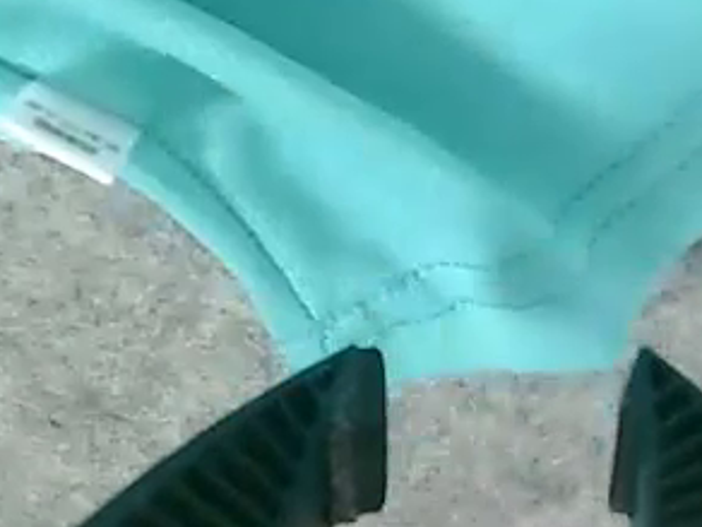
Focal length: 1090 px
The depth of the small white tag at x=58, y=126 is 6.3 inches.
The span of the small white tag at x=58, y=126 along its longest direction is 0.7 inches.
